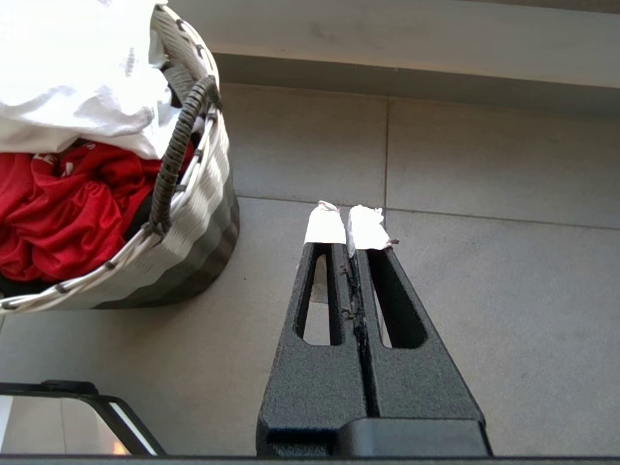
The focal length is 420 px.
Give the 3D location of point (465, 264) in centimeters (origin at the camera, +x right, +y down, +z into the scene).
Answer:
(26.1, 5.2, 71.2)

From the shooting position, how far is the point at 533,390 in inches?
25.84

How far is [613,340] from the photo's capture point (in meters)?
0.685

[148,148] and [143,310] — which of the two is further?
[143,310]

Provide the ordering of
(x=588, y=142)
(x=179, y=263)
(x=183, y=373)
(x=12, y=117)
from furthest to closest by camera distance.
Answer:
(x=588, y=142)
(x=183, y=373)
(x=179, y=263)
(x=12, y=117)

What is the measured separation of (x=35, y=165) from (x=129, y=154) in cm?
7.4

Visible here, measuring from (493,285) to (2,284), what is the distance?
0.666 metres

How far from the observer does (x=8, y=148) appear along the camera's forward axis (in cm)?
35.4

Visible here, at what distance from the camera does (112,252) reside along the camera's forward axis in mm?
351

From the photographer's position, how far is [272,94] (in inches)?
31.20

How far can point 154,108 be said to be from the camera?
359 mm

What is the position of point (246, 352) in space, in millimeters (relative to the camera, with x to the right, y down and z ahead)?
(-100, 185, 660)

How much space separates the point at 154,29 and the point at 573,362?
756 mm

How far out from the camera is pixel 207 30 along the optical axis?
2.239 feet

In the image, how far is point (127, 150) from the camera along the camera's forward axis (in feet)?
1.205

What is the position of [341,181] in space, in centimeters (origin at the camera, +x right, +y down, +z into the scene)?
(5.6, -9.3, 75.0)

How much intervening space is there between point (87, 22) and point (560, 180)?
761 mm

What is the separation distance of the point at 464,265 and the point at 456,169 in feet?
0.574

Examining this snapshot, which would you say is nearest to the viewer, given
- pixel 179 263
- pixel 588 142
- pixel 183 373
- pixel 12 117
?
pixel 12 117

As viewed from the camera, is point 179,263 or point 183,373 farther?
point 183,373

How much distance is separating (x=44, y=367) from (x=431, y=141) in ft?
2.430

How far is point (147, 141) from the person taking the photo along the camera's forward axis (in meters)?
0.366

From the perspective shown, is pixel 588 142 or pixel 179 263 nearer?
pixel 179 263
